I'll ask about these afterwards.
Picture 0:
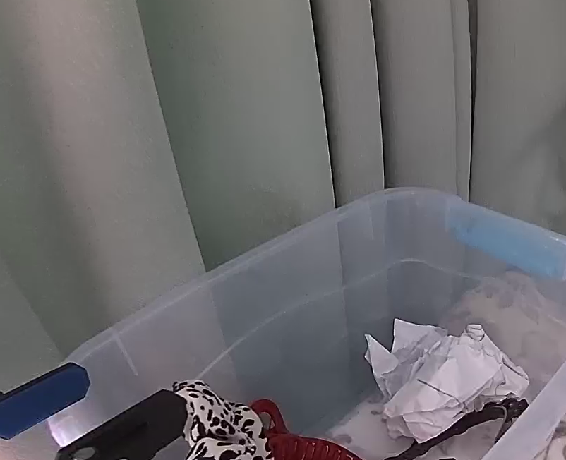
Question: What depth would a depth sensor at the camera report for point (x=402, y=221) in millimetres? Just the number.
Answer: 378

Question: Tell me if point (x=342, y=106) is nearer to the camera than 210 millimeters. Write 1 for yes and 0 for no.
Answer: 0

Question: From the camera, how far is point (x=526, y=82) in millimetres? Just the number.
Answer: 382

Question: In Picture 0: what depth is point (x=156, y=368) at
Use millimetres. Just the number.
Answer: 253

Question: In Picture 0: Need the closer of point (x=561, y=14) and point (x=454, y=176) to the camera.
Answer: point (x=561, y=14)

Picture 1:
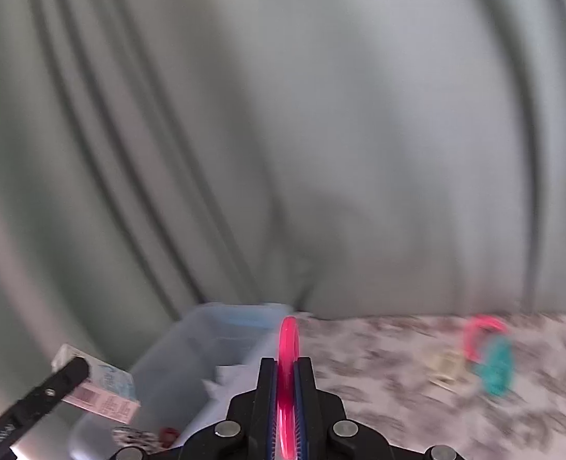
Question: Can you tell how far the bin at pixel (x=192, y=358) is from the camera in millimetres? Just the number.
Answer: 446

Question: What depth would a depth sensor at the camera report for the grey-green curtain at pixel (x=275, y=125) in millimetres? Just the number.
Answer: 426

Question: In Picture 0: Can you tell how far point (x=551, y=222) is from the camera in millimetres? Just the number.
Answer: 447

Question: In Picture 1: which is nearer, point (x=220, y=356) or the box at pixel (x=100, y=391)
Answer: box at pixel (x=100, y=391)

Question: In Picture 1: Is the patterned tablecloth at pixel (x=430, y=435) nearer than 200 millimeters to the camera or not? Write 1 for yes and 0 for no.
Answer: 0

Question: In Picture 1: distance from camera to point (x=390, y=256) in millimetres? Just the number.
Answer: 452

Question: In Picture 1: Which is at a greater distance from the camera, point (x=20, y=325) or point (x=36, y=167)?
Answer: point (x=36, y=167)

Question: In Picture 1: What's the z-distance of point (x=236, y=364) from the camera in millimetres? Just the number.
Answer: 472

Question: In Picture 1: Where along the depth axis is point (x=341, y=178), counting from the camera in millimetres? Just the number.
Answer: 423

